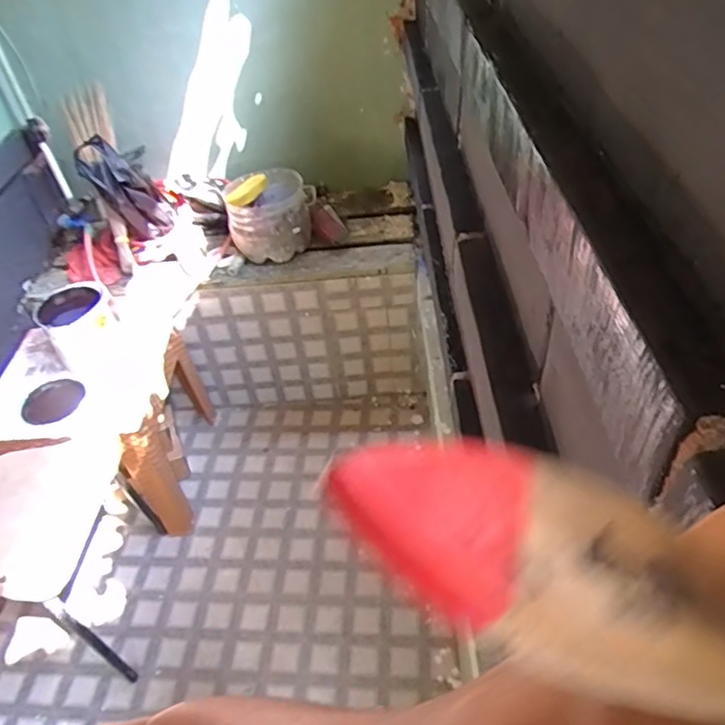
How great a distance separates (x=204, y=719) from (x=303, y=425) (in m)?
1.75

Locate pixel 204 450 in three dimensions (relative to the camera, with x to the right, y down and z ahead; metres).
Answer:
(-0.526, 0.293, 2.010)

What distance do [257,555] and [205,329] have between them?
694mm

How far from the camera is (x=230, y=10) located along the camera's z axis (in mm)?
1702

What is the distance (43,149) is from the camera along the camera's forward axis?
1696 mm

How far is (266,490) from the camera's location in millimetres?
1852

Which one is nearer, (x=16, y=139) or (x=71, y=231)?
(x=16, y=139)

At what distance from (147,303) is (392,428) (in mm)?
857

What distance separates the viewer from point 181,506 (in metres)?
1.82

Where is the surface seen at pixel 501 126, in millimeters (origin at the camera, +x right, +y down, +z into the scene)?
(123, -210, 537)

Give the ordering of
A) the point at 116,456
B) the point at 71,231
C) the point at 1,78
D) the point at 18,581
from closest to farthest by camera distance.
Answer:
the point at 18,581 < the point at 116,456 < the point at 1,78 < the point at 71,231

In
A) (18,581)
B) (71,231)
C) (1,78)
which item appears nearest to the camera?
(18,581)

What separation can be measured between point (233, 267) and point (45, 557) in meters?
0.98

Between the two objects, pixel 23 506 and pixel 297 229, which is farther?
pixel 297 229

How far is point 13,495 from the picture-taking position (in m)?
1.34

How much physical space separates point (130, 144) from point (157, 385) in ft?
2.70

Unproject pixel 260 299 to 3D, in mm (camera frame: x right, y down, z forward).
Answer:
(-305, -188, 1807)

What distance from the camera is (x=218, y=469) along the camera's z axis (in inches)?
77.12

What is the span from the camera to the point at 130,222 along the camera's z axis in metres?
1.78

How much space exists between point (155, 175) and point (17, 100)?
408 mm

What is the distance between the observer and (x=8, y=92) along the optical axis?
1.64 metres

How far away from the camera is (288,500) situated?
1.81 m

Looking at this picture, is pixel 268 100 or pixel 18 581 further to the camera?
pixel 268 100
